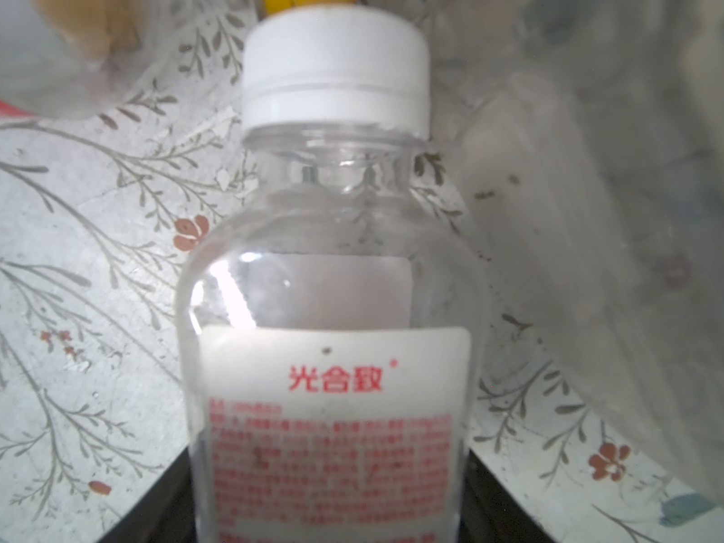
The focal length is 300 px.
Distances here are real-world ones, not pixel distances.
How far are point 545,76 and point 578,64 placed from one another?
10mm

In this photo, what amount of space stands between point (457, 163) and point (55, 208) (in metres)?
0.12

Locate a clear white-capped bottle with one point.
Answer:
(334, 291)

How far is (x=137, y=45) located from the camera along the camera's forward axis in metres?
0.07

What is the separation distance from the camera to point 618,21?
0.09 meters

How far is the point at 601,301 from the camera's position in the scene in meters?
0.12

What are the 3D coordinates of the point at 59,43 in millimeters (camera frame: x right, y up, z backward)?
(-82, 58, -72)

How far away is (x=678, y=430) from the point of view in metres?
0.14

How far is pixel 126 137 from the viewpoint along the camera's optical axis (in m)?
0.08

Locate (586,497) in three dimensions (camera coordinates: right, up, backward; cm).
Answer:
(9.3, -8.9, -14.2)

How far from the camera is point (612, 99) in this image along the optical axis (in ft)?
0.33

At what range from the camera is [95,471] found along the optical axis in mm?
105

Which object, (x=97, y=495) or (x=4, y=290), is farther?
(x=97, y=495)

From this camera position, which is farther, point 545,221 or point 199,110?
point 545,221

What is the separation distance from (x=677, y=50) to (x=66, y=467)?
240 millimetres

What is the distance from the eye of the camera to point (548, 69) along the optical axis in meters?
0.10

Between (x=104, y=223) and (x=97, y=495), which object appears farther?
(x=97, y=495)

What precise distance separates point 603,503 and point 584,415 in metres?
0.04
